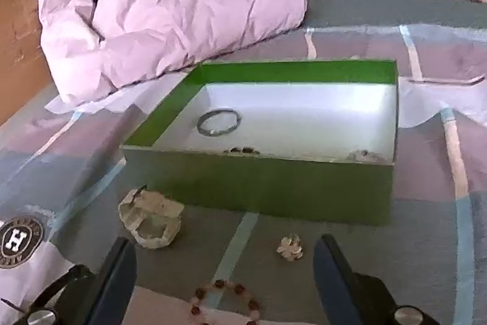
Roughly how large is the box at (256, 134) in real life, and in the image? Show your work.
True span ≈ 29.2 cm
Endpoints: (139, 127), (395, 143)
Span in pixels = √((395 - 139)² + (143 - 127)²) = 256 px
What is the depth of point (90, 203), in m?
0.437
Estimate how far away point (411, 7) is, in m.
0.787
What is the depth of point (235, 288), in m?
0.304
